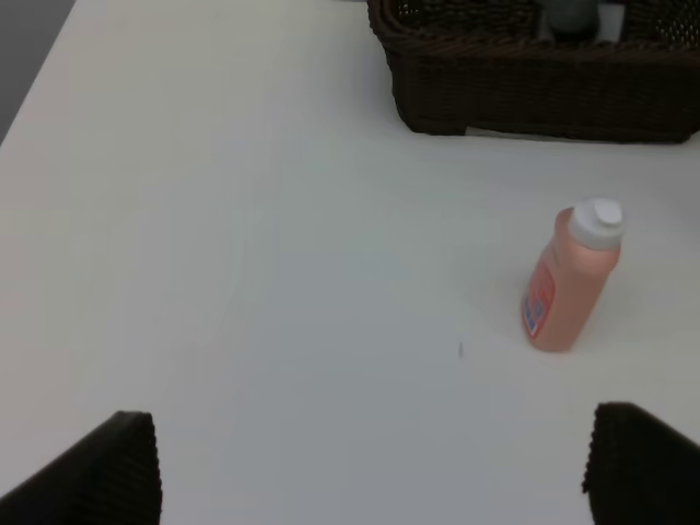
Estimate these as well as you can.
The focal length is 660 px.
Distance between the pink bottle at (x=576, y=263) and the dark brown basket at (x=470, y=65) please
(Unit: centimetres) 18.5 cm
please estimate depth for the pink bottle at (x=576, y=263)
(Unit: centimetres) 34.2 cm
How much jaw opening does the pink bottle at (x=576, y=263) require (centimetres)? 3.8 cm
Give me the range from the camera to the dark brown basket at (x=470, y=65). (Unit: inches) 18.1 in
